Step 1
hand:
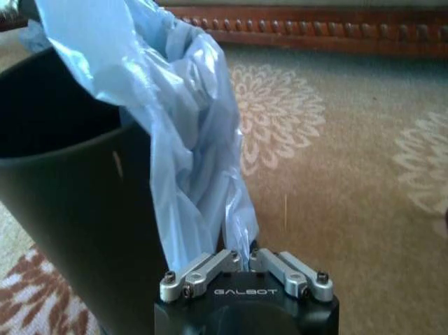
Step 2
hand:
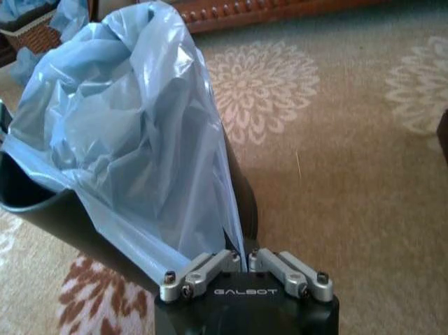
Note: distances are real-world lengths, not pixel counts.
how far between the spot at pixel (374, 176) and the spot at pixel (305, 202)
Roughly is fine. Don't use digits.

one hundred thirty-two millimetres

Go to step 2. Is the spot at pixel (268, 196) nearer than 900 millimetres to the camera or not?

yes

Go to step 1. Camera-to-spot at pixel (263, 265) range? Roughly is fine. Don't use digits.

one hundred fifty-two millimetres

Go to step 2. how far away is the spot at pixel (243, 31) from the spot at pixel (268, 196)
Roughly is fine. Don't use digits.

six hundred sixty-two millimetres

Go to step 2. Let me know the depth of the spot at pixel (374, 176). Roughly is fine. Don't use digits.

four hundred eighteen millimetres

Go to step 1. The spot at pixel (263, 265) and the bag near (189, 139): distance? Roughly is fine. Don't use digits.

ninety-nine millimetres

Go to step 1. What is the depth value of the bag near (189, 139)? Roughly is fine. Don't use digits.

one hundred ninety-six millimetres

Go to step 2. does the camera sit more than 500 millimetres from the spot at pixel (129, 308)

no

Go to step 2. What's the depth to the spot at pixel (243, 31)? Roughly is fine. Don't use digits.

nine hundred twenty-one millimetres

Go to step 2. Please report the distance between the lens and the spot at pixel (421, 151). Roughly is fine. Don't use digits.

four hundred twenty-three millimetres

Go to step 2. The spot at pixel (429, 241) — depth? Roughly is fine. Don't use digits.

three hundred thirty-six millimetres

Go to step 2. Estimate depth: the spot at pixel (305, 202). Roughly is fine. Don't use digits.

four hundred twenty-four millimetres

